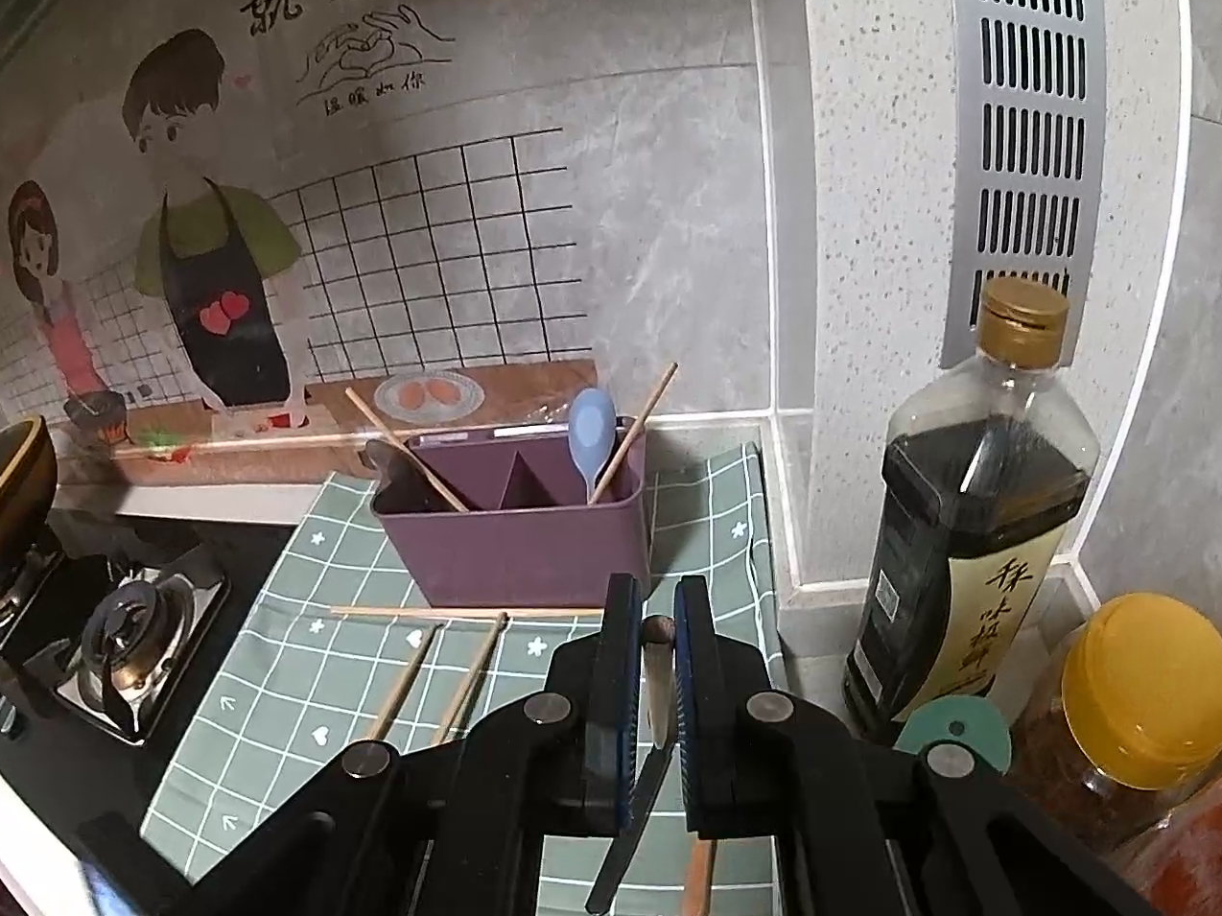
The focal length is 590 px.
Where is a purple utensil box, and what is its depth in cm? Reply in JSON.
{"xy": [529, 542], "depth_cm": 37.7}
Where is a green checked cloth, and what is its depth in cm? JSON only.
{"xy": [301, 685], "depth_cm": 36.8}
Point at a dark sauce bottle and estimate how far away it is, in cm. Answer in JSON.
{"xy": [994, 451], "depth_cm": 18.7}
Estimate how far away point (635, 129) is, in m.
0.380
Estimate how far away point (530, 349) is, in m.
0.489
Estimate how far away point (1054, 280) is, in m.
0.225
